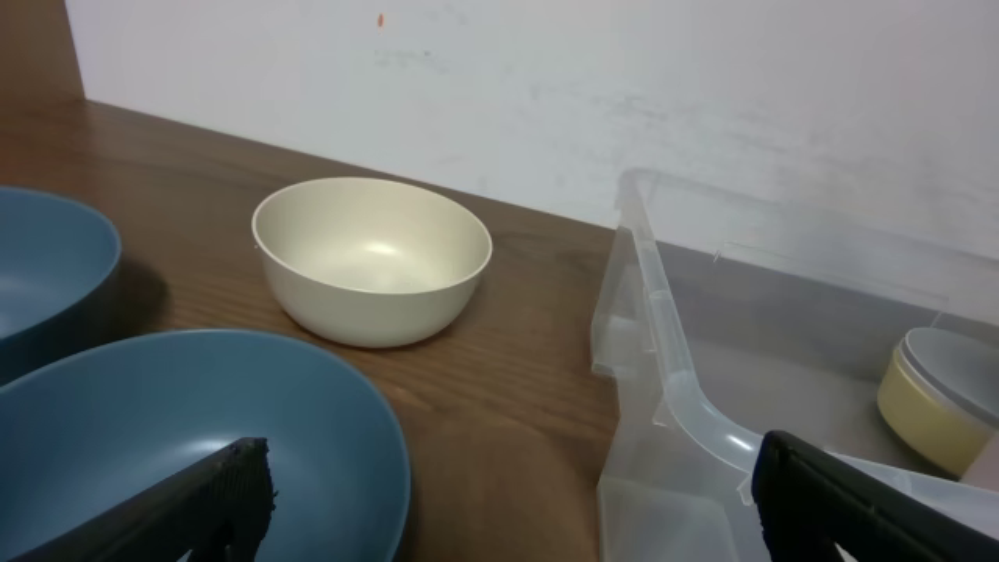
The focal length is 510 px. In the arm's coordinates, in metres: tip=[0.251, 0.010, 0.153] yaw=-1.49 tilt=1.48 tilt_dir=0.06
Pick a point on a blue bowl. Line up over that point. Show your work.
Blue bowl: at (122, 412)
Where the gripper would land: below the image
Offset right in the image ≈ -0.150 m
Offset up in the image ≈ 0.103 m
Image right, in the arm's axes = (cos(yaw), sin(yaw)) = (cos(-1.49), sin(-1.49)) = (0.081, -0.997)
Image up, in the arm's axes = (-sin(yaw), cos(yaw)) = (0.997, 0.081)
Move = offset right × image right + offset up × image up = -0.150 × (0.081, -0.997) + 0.103 × (0.997, 0.081) = (0.091, 0.158) m
Goal = tip + move = (0.251, 0.010) + (0.091, 0.158) = (0.342, 0.168) m
Distance to move = √(0.091² + 0.158²) = 0.182 m
Lined up to begin with (within 0.02 m)? 0.182 ≥ 0.02, so no
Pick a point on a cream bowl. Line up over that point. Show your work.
Cream bowl: at (376, 250)
Where the gripper would land: below the image
Offset right in the image ≈ -0.078 m
Offset up in the image ≈ 0.330 m
Image right, in the arm's axes = (cos(yaw), sin(yaw)) = (cos(-1.49), sin(-1.49)) = (0.081, -0.997)
Image up, in the arm's axes = (-sin(yaw), cos(yaw)) = (0.997, 0.081)
Move = offset right × image right + offset up × image up = -0.078 × (0.081, -0.997) + 0.330 × (0.997, 0.081) = (0.323, 0.104) m
Goal = tip + move = (0.251, 0.010) + (0.323, 0.104) = (0.574, 0.114) m
Distance to move = √(0.323² + 0.104²) = 0.339 m
Lined up to begin with (within 0.02 m)? 0.339 ≥ 0.02, so no
